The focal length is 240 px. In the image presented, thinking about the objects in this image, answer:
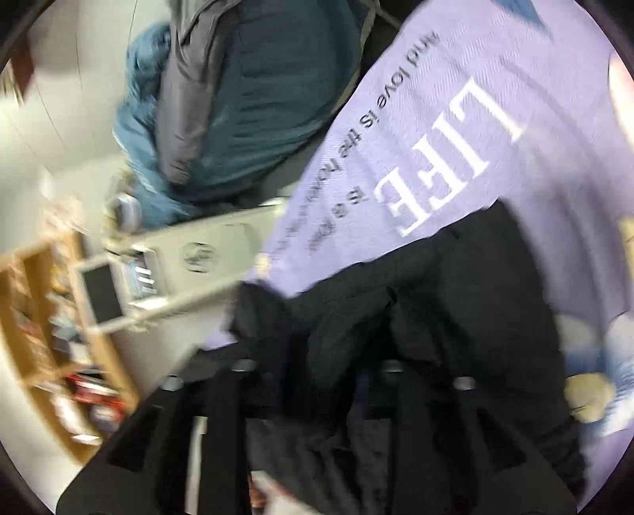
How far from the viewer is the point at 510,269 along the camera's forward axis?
85mm

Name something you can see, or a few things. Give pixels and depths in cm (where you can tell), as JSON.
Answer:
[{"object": "sheet", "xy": [456, 131], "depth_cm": 9.5}, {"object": "jacket", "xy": [456, 317], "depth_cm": 10.1}, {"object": "grey appliance", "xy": [190, 262]}]

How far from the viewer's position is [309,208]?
7.76 inches

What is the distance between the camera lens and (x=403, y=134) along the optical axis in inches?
4.65

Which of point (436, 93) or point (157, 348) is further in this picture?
point (157, 348)

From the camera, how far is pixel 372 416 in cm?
6.2

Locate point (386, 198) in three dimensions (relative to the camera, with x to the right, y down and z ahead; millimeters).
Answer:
(44, -37, 141)

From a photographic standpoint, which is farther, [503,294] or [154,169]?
[154,169]

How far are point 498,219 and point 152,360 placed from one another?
6.039 ft

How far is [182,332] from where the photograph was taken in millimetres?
1408

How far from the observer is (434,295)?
11.3 cm

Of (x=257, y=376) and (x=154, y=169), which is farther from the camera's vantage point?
(x=154, y=169)

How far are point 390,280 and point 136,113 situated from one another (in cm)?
129.0

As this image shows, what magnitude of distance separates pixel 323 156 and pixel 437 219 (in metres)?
0.10

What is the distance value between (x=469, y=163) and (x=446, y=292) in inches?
2.62

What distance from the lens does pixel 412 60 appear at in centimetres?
9.4

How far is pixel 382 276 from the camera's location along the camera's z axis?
0.13m

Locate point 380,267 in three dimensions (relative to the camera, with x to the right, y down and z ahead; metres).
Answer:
(0.037, 0.005, 0.135)
